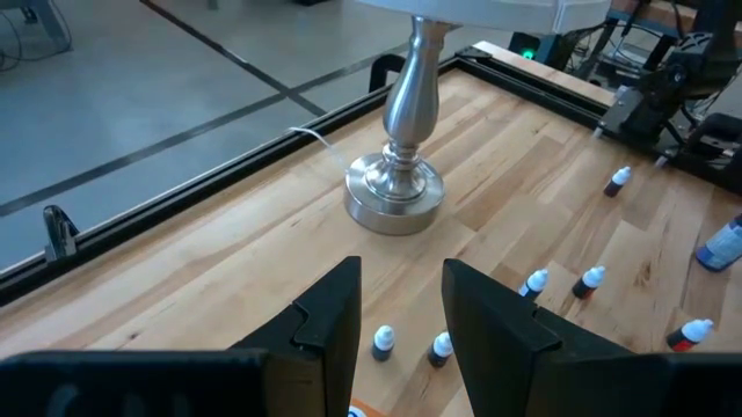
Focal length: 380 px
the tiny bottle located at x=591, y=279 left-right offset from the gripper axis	right: 0.229 m
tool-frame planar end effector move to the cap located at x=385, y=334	left: 0.000 m and down: 0.161 m
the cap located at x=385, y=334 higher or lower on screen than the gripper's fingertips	lower
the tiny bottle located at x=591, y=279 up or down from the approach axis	down
